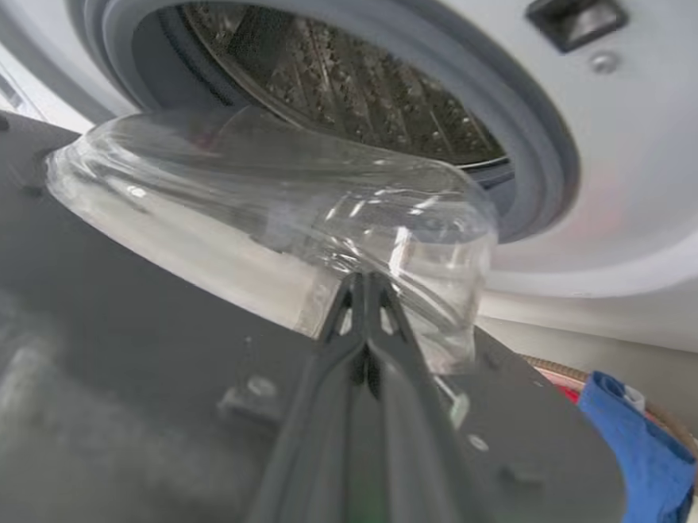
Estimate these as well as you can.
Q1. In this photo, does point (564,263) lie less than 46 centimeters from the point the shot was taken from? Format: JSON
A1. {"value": true}

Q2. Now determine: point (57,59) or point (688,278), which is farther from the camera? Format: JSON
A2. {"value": "point (57,59)"}

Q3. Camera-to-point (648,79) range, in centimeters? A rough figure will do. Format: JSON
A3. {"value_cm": 12}

